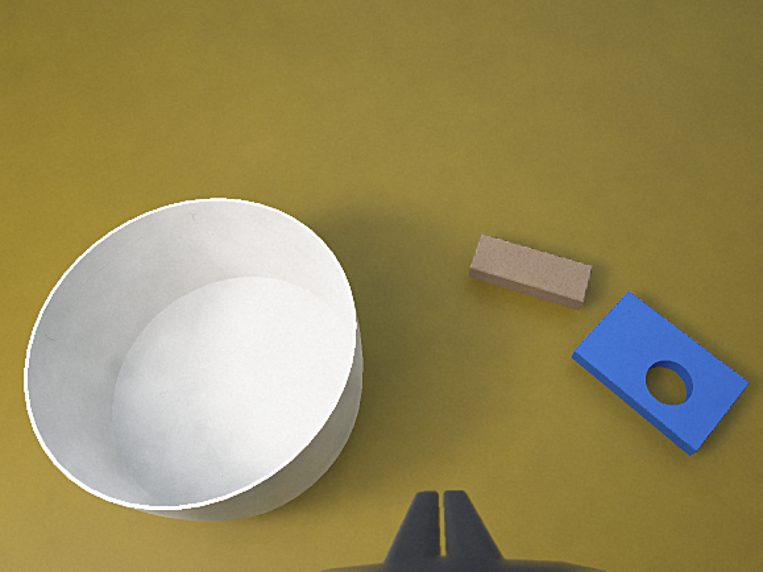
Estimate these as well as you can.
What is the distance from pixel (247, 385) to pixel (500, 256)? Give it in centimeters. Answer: 18
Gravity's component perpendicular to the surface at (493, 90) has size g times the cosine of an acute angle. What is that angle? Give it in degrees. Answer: 0
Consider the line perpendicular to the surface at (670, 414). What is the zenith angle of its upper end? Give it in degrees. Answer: 0
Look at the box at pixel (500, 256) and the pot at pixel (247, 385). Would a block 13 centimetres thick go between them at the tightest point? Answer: no
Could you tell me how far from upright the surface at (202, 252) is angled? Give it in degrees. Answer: 5
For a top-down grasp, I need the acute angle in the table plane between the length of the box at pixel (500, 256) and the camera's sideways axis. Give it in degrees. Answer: 21
